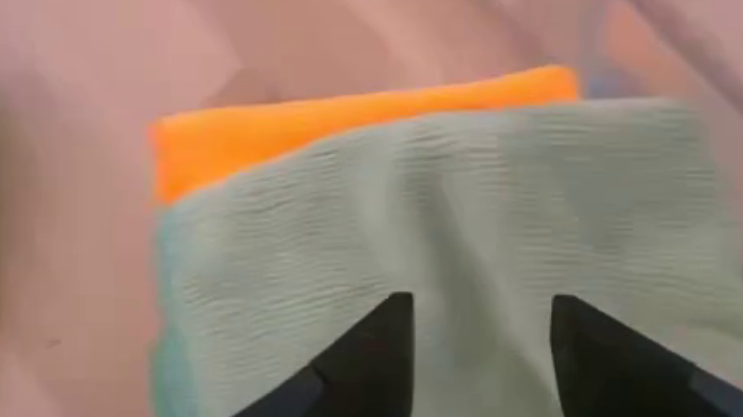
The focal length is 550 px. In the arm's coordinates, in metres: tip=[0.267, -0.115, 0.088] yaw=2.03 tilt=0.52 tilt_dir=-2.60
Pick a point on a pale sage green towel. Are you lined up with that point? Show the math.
Pale sage green towel: at (460, 241)
Spot straight below the gripper: (487, 311)
Error right in the picture ≈ -0.007 m
Error up in the picture ≈ 0.019 m
Picture right, in the arm's axes = (cos(yaw), sin(yaw)) = (cos(2.03), sin(2.03)) = (-0.443, 0.896)
Picture up, in the arm's axes = (-sin(yaw), cos(yaw)) = (-0.896, -0.443)
Move = error right * picture right + error up * picture up = -0.007 * (-0.443, 0.896) + 0.019 * (-0.896, -0.443) = (-0.014, -0.015) m
New position = tip + move = (0.267, -0.115) + (-0.014, -0.015) = (0.253, -0.130) m
Distance to move = sqrt((-0.014)^2 + (-0.015)^2) = 0.021 m
Lined up (within 0.02 m)? 0.021 >= 0.02, so no
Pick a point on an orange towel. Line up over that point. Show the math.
Orange towel: at (340, 112)
Spot straight below the gripper: (487, 311)
Error right in the picture ≈ -0.047 m
Error up in the picture ≈ 0.065 m
Picture right, in the arm's axes = (cos(yaw), sin(yaw)) = (cos(2.03), sin(2.03)) = (-0.443, 0.896)
Picture up, in the arm's axes = (-sin(yaw), cos(yaw)) = (-0.896, -0.443)
Move = error right * picture right + error up * picture up = -0.047 * (-0.443, 0.896) + 0.065 * (-0.896, -0.443) = (-0.037, -0.071) m
New position = tip + move = (0.267, -0.115) + (-0.037, -0.071) = (0.230, -0.186) m
Distance to move = sqrt((-0.037)^2 + (-0.071)^2) = 0.080 m
Lined up before the move (within 0.02 m)? 0.080 >= 0.02, so no
